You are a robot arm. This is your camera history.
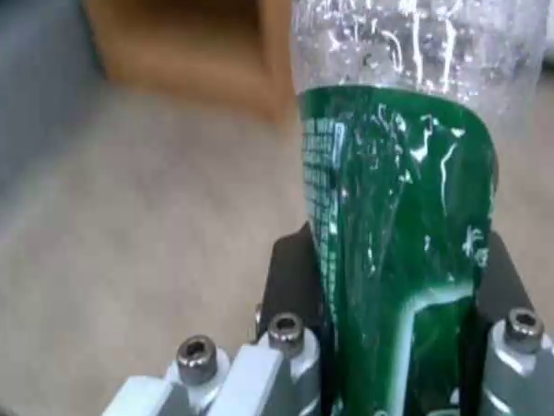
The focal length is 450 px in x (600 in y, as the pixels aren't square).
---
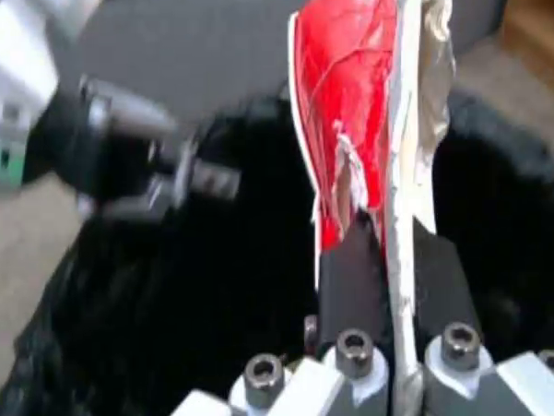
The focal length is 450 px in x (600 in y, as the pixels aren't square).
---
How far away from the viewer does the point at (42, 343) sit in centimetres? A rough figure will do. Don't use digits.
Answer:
twenty-three centimetres
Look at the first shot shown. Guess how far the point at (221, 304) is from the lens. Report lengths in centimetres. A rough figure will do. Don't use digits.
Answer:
sixty-six centimetres
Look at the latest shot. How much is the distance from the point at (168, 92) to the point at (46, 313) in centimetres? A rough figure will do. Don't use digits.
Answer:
sixty centimetres
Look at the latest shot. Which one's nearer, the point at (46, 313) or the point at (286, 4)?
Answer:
the point at (46, 313)
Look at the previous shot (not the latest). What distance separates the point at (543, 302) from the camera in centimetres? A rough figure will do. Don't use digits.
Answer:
sixty centimetres
